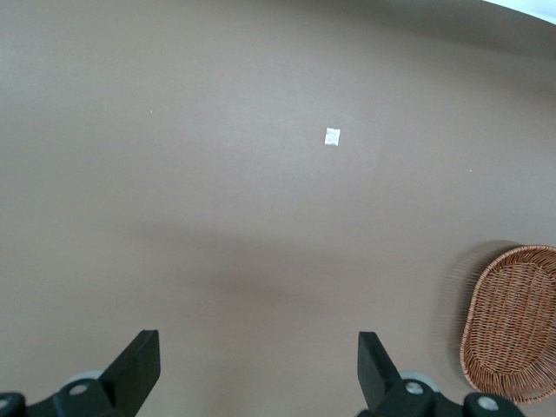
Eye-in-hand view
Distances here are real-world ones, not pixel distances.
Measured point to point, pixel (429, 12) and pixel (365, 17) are 10.9 centimeters apart.
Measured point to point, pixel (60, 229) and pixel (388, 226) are 58.5 centimeters apart.
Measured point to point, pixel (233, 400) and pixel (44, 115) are 61.3 centimeters apart.
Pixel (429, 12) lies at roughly 56.1 centimeters from the camera.
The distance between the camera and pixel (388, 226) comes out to 61.1 centimeters.
